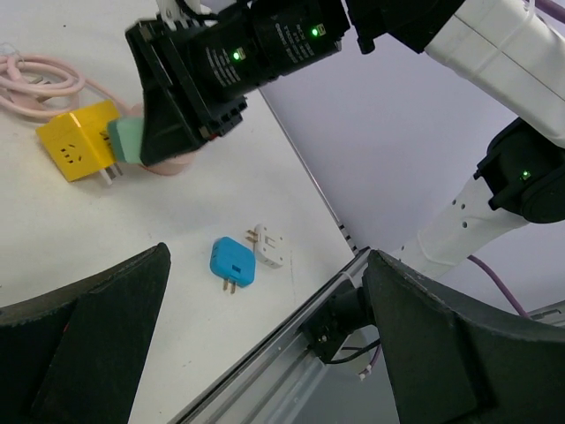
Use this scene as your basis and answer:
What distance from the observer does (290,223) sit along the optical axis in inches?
25.43

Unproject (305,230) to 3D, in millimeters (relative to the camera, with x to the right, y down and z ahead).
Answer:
(48, 32, 670)

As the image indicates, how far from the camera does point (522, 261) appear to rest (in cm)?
70.0

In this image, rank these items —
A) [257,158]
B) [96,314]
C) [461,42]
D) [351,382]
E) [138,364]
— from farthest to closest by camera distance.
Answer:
[257,158]
[351,382]
[461,42]
[138,364]
[96,314]

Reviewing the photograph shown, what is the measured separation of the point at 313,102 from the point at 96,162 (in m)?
0.62

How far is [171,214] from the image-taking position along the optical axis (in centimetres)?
44.4

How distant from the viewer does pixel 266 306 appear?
19.37 inches

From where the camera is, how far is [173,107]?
27.0cm

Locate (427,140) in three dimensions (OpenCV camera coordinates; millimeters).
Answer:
(312, -158, 732)

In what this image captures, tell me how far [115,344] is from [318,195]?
2.310ft

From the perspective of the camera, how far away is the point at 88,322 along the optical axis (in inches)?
3.46

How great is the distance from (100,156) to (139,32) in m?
0.14

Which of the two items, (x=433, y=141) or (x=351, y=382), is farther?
(x=433, y=141)

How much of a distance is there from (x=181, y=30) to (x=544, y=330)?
280 millimetres

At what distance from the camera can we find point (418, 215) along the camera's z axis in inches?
30.95

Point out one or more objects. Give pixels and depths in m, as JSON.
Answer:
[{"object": "green plug", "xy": [126, 141], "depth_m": 0.324}, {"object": "yellow cube", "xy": [78, 152], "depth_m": 0.333}]

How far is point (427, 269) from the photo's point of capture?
1.440ft
